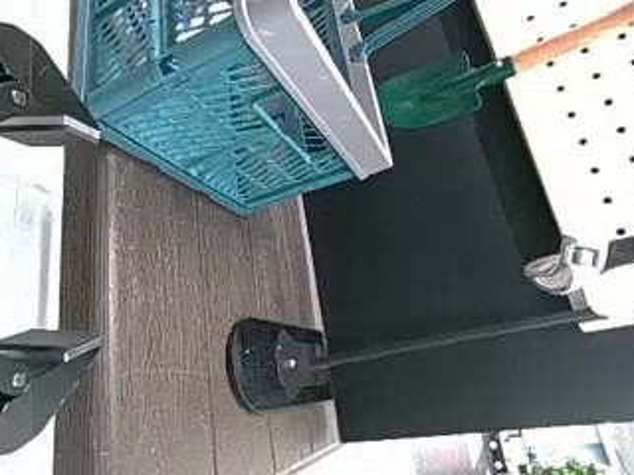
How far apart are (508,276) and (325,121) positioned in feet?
0.90

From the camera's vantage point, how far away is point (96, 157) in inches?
10.79

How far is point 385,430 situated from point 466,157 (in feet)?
1.02

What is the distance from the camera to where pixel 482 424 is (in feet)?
1.44

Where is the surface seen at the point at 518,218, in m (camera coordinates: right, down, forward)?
(0.203, -0.019, 0.454)

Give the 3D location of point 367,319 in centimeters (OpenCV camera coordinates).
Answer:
(5.6, 9.3, 49.4)

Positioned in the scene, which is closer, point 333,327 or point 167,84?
point 167,84

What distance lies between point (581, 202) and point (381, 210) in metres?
0.20

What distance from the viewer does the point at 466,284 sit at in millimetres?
462

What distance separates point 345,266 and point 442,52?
0.945ft

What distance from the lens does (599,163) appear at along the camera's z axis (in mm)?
404

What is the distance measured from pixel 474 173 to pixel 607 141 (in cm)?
11.9

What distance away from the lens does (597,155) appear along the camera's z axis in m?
0.41

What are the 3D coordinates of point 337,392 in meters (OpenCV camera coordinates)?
(0.022, 0.173, 0.482)

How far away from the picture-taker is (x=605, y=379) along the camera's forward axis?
0.41m

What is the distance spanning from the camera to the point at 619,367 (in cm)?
40.5

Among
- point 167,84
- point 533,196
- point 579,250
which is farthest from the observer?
point 533,196

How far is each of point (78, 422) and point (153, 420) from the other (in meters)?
0.04

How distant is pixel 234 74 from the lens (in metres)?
0.26

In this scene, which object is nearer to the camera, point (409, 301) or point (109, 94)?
point (109, 94)

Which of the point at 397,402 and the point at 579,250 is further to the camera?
the point at 397,402

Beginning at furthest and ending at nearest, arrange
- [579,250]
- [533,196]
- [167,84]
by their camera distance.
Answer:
[533,196] > [579,250] > [167,84]

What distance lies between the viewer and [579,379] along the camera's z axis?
41.5 cm
